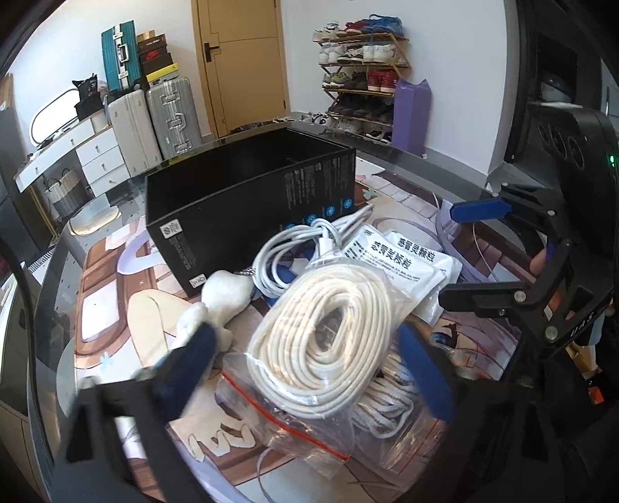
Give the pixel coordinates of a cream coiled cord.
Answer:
(329, 340)

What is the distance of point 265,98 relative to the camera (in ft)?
6.91

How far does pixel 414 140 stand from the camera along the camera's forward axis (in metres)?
1.27

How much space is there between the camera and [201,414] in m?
0.11

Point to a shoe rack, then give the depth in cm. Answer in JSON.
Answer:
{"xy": [359, 77], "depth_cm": 130.6}

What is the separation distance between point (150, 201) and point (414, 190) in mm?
291

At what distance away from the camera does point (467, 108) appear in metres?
0.99

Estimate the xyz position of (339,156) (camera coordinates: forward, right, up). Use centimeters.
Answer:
(18.2, 2.6, 8.3)

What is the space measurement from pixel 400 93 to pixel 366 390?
149.8 centimetres

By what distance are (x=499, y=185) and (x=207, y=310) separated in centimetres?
165.8

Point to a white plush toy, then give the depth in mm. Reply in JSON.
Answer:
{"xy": [220, 298], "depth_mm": 148}

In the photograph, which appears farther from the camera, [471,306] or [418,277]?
[418,277]

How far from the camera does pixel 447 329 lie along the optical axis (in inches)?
5.50

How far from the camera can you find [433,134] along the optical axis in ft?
4.23

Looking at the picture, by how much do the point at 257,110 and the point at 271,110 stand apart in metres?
0.17

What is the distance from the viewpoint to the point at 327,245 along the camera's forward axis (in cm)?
16.7

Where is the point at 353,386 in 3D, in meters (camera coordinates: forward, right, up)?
(0.089, 0.019, -0.055)

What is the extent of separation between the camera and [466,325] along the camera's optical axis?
0.14 metres

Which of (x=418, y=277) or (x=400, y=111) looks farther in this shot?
(x=400, y=111)

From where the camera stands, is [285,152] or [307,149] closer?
[307,149]
